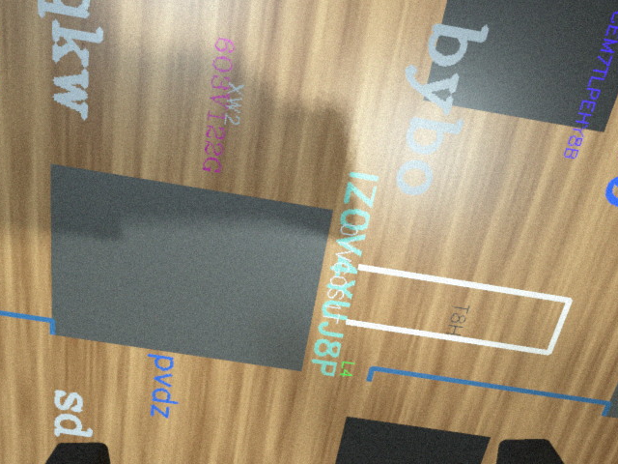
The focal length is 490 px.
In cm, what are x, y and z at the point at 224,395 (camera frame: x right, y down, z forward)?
(-3.5, 6.8, 20.2)

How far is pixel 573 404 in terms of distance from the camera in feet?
0.67

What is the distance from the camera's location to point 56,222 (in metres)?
0.18

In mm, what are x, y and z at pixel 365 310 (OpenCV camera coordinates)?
(22, 30, 189)

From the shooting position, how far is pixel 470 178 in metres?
0.17

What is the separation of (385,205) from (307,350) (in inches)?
2.61

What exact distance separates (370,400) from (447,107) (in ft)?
0.39

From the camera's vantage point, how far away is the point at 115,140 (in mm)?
167

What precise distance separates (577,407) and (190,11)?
0.694 ft

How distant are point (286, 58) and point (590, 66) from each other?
98 millimetres

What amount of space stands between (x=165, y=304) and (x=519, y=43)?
6.04 inches

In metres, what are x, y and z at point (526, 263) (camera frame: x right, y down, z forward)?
(0.081, 0.012, 0.182)

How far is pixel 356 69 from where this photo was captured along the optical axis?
159mm

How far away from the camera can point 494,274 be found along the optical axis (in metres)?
0.18

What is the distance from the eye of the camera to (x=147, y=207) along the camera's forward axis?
0.573 feet

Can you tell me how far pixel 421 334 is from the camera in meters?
0.19

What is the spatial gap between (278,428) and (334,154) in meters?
0.12

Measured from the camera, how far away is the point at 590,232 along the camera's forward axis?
7.00 inches
